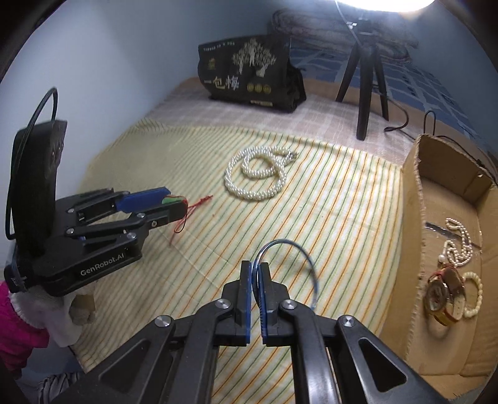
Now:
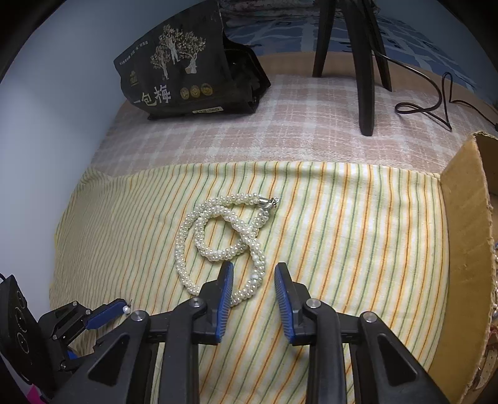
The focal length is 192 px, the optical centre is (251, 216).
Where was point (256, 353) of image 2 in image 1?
[269, 231]
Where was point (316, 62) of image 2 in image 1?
[339, 92]
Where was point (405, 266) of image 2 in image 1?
[369, 200]
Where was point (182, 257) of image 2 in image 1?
[230, 173]
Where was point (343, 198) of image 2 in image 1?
[335, 161]
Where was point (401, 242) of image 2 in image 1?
[367, 188]
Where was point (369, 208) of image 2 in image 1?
[349, 168]
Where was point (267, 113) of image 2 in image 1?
[300, 114]
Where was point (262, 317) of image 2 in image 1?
[277, 208]
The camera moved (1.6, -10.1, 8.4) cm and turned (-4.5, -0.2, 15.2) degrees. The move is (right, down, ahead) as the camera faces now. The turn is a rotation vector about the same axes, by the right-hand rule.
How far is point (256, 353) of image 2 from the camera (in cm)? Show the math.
Same point in image 1: (269, 231)
Lens distortion: too large to triangulate
Depth ~ 10.8 cm
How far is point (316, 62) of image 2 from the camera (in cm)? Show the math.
Same point in image 1: (339, 92)
Lens distortion: too large to triangulate
Depth ~ 18.1 cm
